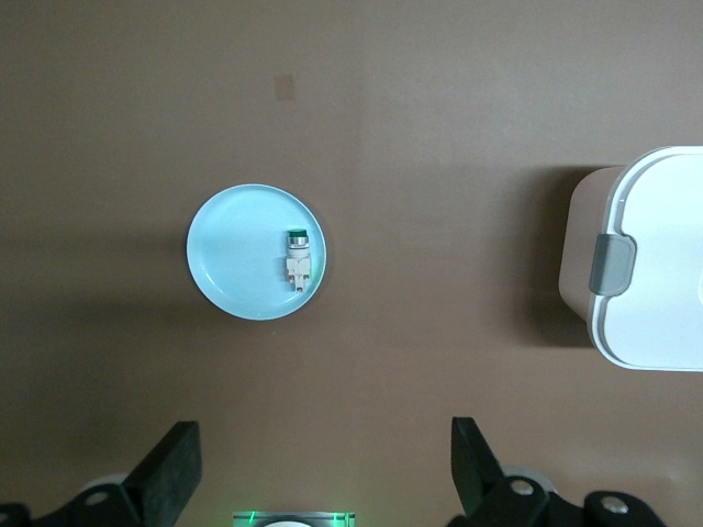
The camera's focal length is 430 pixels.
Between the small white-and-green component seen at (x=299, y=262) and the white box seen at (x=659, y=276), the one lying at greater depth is the small white-and-green component.
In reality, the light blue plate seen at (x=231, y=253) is 7in wide.
